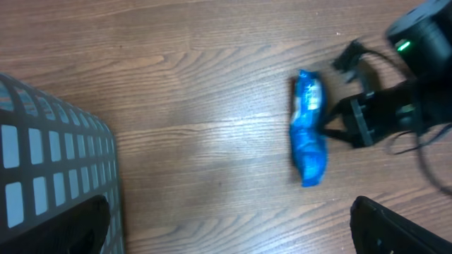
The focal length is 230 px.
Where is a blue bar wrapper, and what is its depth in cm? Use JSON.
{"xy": [309, 152], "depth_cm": 36.3}
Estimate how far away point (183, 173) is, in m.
0.383
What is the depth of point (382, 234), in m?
0.076
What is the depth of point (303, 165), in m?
0.365
